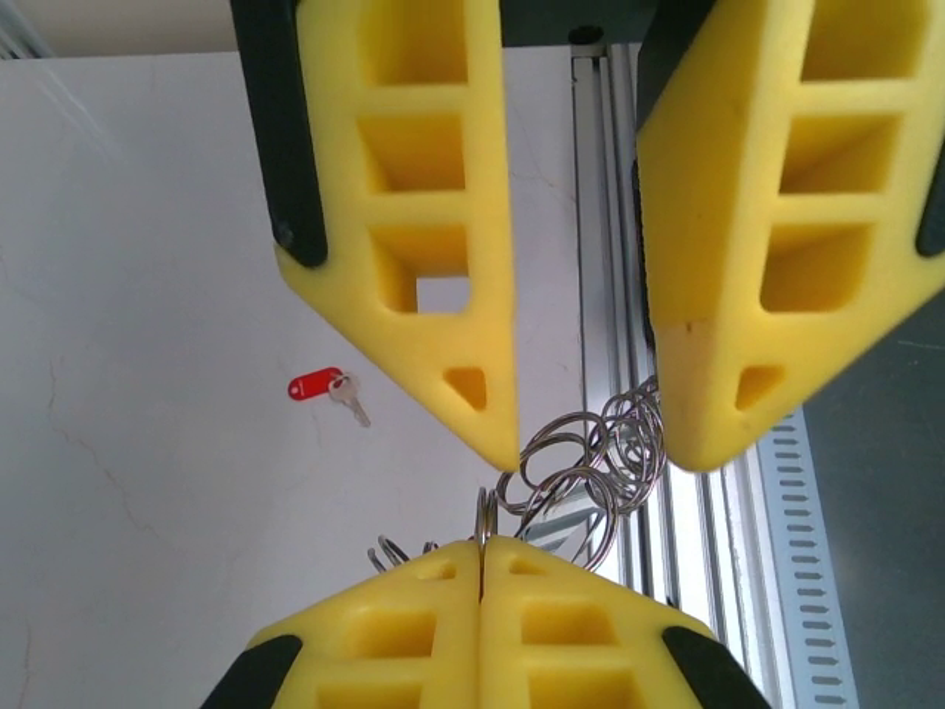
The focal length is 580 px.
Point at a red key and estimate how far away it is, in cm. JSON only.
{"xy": [310, 384], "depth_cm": 50.3}
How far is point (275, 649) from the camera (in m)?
0.061
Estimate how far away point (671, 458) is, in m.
0.085
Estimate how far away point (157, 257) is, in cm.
57.6
